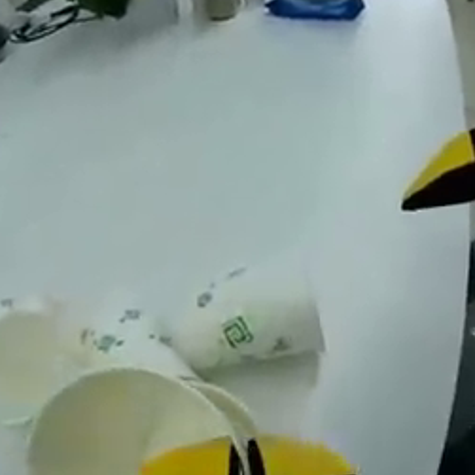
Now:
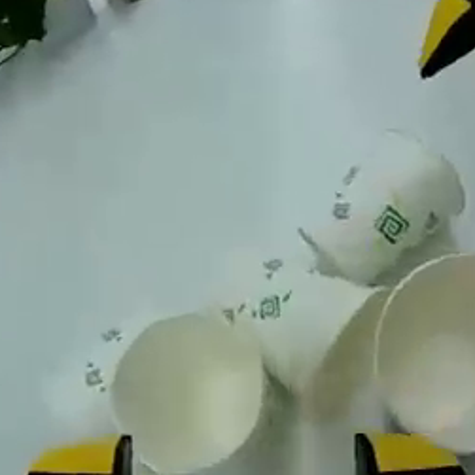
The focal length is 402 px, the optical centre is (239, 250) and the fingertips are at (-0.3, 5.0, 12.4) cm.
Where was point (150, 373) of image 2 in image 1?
[6, 343]
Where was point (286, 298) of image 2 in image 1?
[119, 343]
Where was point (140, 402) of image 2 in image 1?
out of view
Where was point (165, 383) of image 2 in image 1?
[10, 355]
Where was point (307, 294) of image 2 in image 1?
[136, 349]
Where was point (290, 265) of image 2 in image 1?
[143, 321]
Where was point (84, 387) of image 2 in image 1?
out of view
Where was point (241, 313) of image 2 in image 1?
[90, 336]
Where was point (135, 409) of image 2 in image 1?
out of view
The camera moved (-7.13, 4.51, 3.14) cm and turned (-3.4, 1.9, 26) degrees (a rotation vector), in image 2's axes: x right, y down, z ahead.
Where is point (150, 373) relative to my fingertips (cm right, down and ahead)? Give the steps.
Same point in image 1: (6, 343)
Lens distortion: too large to triangulate
Depth by eye ≈ 17.4 cm
Right of the camera ≈ -4.0 cm
Down from the camera ≈ 5.6 cm
From the fingertips = (right, down, depth) − fingertips = (-4.0, 5.6, 17.4) − (-0.3, 5.0, 12.4) = (-3.7, 0.6, 5.0) cm
Would closing now pinch that exact spot? no
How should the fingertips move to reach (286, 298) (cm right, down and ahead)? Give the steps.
Same point in image 1: (119, 343)
Lens distortion: small
Without the rotation = (119, 343) rotated by (3.4, -1.9, -26) degrees = (154, 365)
Disparity in x = 154 − 286 = -132 px
Pixels from centre = 154 − 239 = -85 px
Depth = (focal length × move right − pixels from centre × move ahead) ÷ disparity = (402 × (-7.13) − (-85) × 3.14) ÷ (-132) = (-2866.26 − (-266.9)) ÷ (-132) = -2599.36 ÷ (-132) = 19.7 cm
Right of the camera = (x − centre x) × depth ÷ focal length = (286 − 239) × 19.7 ÷ 402 = 2.3 cm
Down from the camera = (y − centre y) × depth ÷ focal length = (298 − 250) × 19.7 ÷ 402 = 2.4 cm
From the fingertips = (right, down, depth) − fingertips = (2.3, 2.4, 19.7) − (-0.3, 5.0, 12.4) = (2.6, -2.6, 7.3) cm
Would closing now pinch that exact spot? no
